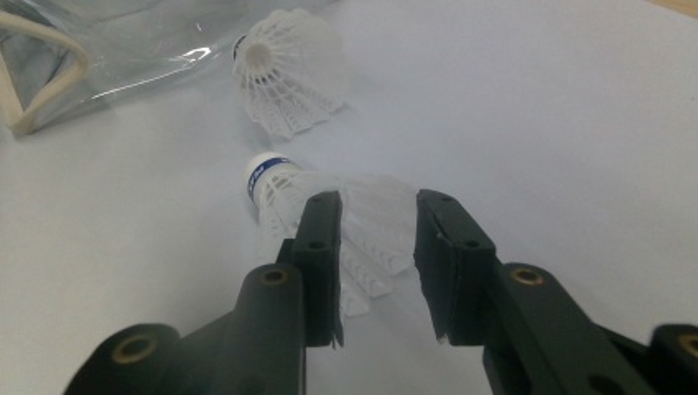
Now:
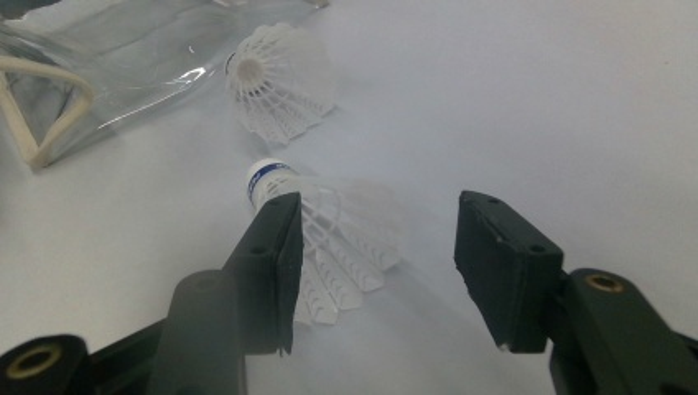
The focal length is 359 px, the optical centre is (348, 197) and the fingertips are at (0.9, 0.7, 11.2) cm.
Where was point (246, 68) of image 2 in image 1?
[255, 53]
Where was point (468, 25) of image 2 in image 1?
[487, 32]
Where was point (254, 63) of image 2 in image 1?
[264, 49]
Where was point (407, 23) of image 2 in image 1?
[426, 24]
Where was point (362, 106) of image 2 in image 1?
[373, 106]
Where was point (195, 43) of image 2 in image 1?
[203, 20]
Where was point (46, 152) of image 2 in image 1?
[32, 118]
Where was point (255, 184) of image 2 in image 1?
[258, 177]
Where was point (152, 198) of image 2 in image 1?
[141, 180]
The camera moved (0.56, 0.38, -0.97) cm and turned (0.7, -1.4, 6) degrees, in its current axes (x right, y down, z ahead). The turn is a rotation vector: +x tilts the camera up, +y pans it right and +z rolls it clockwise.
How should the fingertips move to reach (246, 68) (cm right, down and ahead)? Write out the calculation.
In image 1: (255, 53)
Lens distortion: small
With the camera's turn undone = (255, 53) rotated by (-0.7, 1.4, -6) degrees = (251, 69)
Disparity in x = 251 − 246 = 5 px, too small to triangulate
Depth by eye ≈ 20.5 cm
Right of the camera = (x − centre x) × depth ÷ focal length = (246 − 348) × 20.5 ÷ 359 = -5.8 cm
Down from the camera = (y − centre y) × depth ÷ focal length = (68 − 197) × 20.5 ÷ 359 = -7.4 cm
Offset = (right, down, depth) − fingertips = (-5.8, -7.4, 20.5) − (0.9, 0.7, 11.2) = (-6.7, -8.1, 9.3) cm
Between the fingers? no
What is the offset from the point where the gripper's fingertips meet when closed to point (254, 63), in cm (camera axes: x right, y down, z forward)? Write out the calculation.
In image 1: (264, 49)
Lens distortion: small
With the camera's turn undone = (264, 49) rotated by (-0.7, 1.4, -6) degrees = (259, 64)
Disparity in x = 259 − 254 = 5 px, too small to triangulate
Depth by eye ≈ 20.2 cm
Right of the camera = (x − centre x) × depth ÷ focal length = (254 − 348) × 20.2 ÷ 359 = -5.3 cm
Down from the camera = (y − centre y) × depth ÷ focal length = (63 − 197) × 20.2 ÷ 359 = -7.5 cm
Offset = (right, down, depth) − fingertips = (-5.3, -7.5, 20.2) − (0.9, 0.7, 11.2) = (-6.2, -8.2, 9.0) cm
Between the fingers? no
